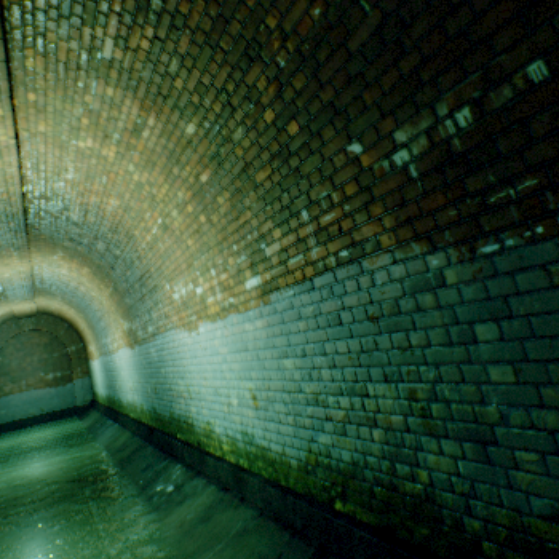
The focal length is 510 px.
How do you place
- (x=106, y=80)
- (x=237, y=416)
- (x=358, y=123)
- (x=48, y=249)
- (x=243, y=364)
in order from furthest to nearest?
1. (x=48, y=249)
2. (x=237, y=416)
3. (x=243, y=364)
4. (x=106, y=80)
5. (x=358, y=123)

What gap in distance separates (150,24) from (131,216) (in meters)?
3.84

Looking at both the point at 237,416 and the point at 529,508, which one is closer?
the point at 529,508

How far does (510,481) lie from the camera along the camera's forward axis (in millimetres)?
2558

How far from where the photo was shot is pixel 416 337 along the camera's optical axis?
9.56 ft

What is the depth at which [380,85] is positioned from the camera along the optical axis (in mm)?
2601

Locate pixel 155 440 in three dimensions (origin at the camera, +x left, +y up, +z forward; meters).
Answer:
(2.34, -2.92, 9.79)

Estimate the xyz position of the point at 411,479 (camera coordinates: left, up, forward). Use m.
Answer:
(-0.73, -1.12, 3.21)

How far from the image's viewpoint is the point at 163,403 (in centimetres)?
918

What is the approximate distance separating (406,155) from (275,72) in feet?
3.67

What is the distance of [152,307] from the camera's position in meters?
8.65

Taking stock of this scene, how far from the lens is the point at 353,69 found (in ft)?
8.87

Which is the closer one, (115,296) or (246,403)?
(246,403)

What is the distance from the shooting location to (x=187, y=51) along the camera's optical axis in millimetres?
3564

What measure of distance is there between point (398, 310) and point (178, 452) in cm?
620

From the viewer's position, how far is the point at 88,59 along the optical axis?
409 centimetres

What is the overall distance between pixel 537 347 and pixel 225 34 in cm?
254

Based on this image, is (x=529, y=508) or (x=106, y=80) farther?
(x=106, y=80)

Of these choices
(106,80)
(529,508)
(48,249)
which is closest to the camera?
(529,508)

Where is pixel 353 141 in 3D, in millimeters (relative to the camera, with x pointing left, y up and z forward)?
(-422, 810, 2936)

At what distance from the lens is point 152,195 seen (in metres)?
6.00

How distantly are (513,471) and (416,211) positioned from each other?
1.25 metres

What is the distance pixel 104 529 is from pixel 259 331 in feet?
12.3
